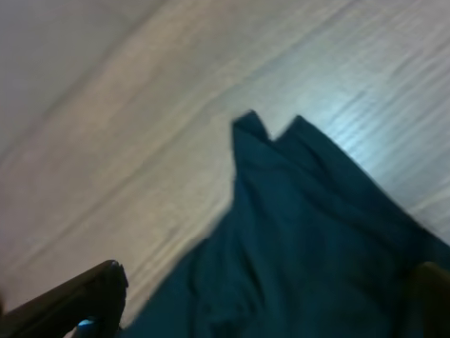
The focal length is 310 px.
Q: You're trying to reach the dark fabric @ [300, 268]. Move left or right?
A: right
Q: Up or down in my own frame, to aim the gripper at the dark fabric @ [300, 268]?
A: down
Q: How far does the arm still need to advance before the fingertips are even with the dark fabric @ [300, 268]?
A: 6.8 inches
